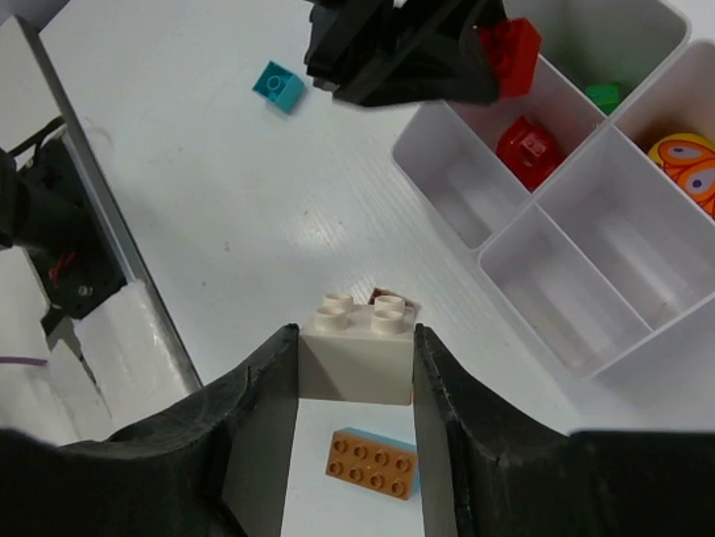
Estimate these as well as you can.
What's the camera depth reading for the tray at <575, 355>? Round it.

35 cm.

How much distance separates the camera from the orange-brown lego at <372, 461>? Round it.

It's about 36 cm away.

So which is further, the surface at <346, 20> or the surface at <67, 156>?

That would be the surface at <67, 156>.

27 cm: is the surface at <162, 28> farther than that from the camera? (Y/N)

Y

